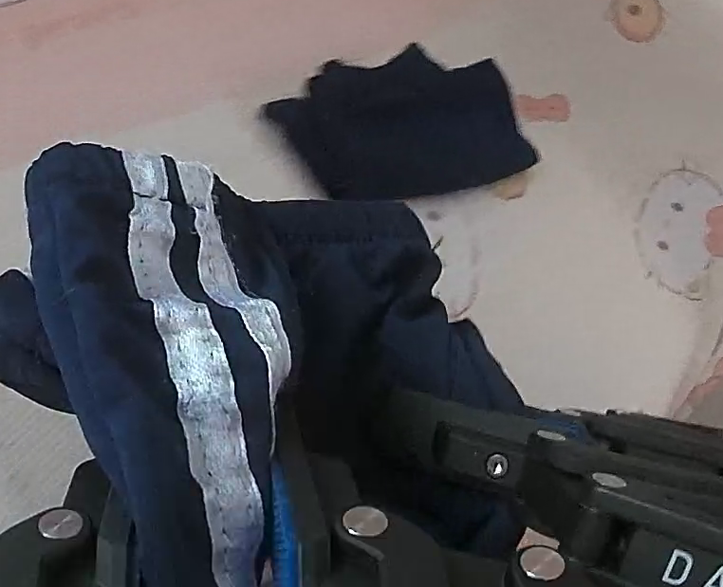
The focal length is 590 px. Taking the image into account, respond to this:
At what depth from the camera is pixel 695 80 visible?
1.828ft

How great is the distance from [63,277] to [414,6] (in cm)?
62.2

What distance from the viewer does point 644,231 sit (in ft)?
1.779

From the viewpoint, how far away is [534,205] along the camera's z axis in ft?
1.609

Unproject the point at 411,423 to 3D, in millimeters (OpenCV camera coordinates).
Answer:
(12, 29, 131)

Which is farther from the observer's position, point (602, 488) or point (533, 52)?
point (533, 52)

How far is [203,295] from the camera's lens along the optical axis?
9.4cm

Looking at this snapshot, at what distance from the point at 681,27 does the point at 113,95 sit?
59.6 cm

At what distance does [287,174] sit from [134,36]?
0.599 feet

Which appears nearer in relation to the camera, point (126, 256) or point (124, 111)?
point (126, 256)

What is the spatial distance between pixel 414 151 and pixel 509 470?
0.338m

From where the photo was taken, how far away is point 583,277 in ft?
1.521

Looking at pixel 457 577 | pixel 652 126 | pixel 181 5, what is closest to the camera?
pixel 457 577

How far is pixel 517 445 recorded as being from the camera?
0.115 meters

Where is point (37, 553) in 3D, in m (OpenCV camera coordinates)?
(-0.040, 0.035, 0.062)

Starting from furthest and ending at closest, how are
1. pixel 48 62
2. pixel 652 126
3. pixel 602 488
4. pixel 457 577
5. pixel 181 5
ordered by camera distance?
pixel 652 126
pixel 181 5
pixel 48 62
pixel 602 488
pixel 457 577

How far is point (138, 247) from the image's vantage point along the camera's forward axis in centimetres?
9.0

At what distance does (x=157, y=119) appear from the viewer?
0.373 m

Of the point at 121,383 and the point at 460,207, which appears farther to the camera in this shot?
the point at 460,207

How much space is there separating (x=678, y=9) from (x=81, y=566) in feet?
2.345

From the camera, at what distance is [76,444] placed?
23.3 cm

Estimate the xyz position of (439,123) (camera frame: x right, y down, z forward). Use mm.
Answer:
(66, -133, 452)

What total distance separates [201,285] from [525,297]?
0.353 metres
